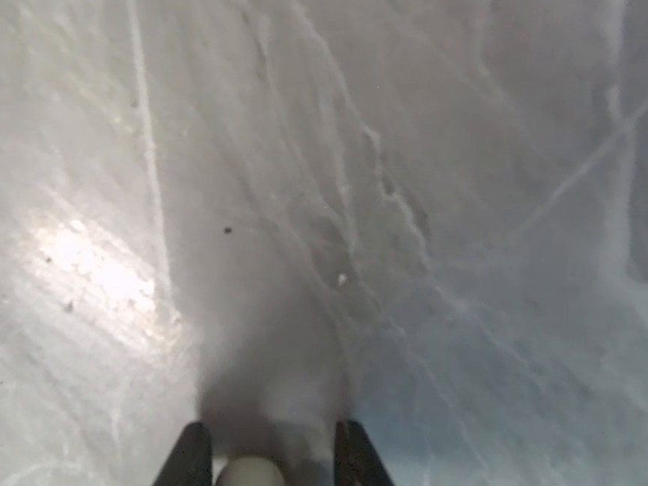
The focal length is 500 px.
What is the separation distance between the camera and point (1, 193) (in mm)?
79

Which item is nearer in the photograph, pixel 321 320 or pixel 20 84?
pixel 20 84

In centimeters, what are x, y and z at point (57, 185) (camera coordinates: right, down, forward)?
(-4.4, -0.9, 7.9)

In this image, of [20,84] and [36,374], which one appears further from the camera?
[36,374]

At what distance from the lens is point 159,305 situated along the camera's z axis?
90 mm

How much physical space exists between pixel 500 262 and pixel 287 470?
5.7cm

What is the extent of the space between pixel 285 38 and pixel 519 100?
0.037m

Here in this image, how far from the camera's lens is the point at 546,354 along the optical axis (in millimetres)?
100

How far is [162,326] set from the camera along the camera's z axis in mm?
92

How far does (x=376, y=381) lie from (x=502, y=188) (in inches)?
1.59

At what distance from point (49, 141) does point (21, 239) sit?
18 millimetres

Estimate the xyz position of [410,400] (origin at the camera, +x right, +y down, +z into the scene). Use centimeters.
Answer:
(1.6, 2.7, 10.2)

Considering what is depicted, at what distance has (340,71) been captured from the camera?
0.074 metres

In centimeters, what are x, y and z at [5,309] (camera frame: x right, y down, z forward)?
(-5.8, 1.1, 8.8)

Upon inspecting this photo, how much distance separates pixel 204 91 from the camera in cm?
7.4

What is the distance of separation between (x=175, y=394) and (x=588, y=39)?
0.296 ft

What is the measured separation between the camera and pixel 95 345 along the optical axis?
0.093 m

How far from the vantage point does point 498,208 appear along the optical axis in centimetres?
8.6

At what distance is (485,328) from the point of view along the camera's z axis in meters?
0.096

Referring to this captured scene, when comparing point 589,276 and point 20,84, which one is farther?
point 589,276

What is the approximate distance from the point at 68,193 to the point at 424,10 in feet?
0.205
